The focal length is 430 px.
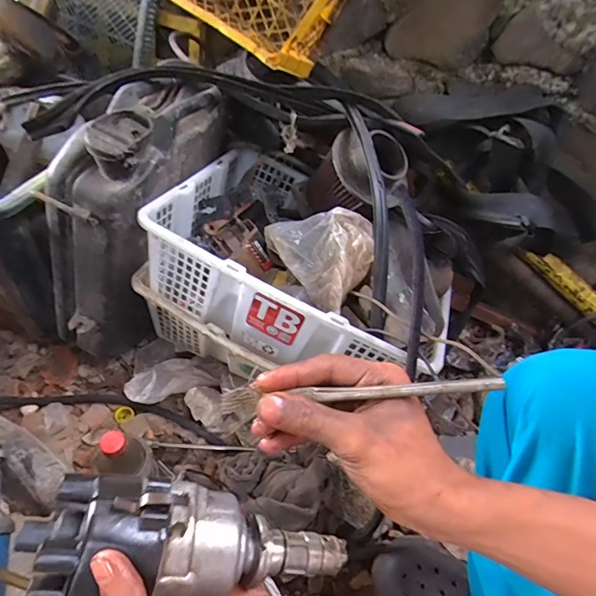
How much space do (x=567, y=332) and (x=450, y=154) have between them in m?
0.41

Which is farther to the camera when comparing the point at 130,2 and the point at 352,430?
the point at 130,2

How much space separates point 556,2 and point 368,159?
15.76 inches

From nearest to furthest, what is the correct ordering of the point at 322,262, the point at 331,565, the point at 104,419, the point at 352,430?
1. the point at 352,430
2. the point at 331,565
3. the point at 322,262
4. the point at 104,419

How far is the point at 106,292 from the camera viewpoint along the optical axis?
65.2cm

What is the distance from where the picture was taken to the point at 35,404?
782 mm

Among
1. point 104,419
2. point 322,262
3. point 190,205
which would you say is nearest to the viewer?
point 322,262

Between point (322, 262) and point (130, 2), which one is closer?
point (322, 262)

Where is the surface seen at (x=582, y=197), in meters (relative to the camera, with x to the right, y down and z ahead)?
(0.488, -0.172, 0.732)

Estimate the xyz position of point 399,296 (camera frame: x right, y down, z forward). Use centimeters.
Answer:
(14.4, -0.2, 60.2)

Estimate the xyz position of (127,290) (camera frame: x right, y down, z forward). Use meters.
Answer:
(-0.265, -0.012, 0.662)

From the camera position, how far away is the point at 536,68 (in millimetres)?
699

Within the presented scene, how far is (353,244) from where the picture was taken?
2.000 ft

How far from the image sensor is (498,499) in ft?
0.82

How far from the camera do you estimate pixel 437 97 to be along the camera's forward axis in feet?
2.44

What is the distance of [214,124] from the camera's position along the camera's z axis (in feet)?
2.34

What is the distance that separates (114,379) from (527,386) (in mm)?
723

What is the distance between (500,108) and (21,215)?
78.0 cm

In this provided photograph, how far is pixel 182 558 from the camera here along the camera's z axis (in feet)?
0.78

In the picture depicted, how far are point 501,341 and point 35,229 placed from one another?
891 millimetres

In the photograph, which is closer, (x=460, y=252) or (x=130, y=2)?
(x=460, y=252)

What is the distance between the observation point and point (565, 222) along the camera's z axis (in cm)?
74.0

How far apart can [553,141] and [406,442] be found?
64.6 centimetres
